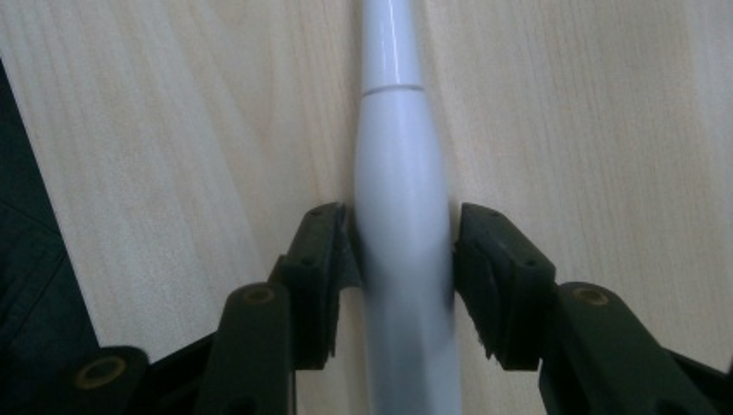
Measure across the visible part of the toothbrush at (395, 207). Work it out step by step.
True span ≈ 2.2 cm
Edges: (355, 210), (446, 204)
Apparent span = √((446 − 355)² + (210 − 204)²) = 91 px
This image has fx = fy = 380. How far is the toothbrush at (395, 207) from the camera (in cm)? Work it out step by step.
Distance = focal length × true span / apparent span = 380 × 2.2 / 91 = 9.2 cm
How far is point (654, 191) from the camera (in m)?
0.121
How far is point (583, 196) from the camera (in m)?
0.120
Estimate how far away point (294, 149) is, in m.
0.111
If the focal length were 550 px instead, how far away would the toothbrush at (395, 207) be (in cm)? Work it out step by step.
Distance = focal length × true span / apparent span = 550 × 2.2 / 91 = 13.3 cm
